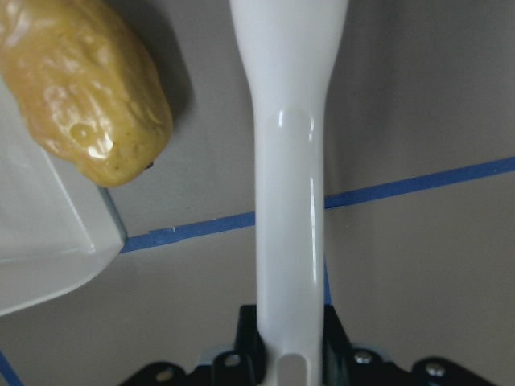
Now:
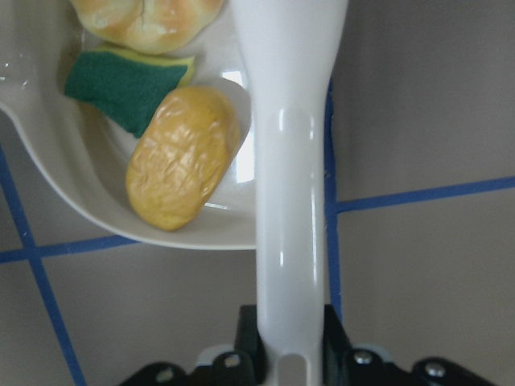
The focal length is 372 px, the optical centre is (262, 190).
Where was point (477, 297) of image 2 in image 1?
[498, 298]
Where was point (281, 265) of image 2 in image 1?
moved
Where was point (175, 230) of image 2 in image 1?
moved
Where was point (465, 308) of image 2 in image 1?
[484, 312]
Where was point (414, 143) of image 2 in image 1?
[413, 116]
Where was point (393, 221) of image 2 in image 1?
[389, 217]
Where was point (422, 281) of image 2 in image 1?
[430, 284]
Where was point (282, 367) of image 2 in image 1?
moved
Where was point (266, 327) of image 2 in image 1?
moved
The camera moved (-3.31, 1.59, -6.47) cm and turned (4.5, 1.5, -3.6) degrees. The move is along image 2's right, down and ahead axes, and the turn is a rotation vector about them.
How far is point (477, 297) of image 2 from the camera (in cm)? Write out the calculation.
Match in image 1: (498, 298)
Lens distortion: small
With the camera's turn undone = (498, 298) rotated by (-4.5, -1.5, 3.6) degrees = (483, 343)
Shift in y = 343 - 297 = 46 px
Pixels from centre = 343 - 190 = 153 px
Depth = (focal length · move down - pixels from centre · move ahead) / shift = (372 · 1.59 - 153 · (-6.47)) / 46 = (591.48 - (-989.91)) / 46 = 1581.39 / 46 = 34.4 cm
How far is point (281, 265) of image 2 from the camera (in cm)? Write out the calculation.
Match in image 1: it moved, so can't triangulate
Depth ≈ 12.1 cm
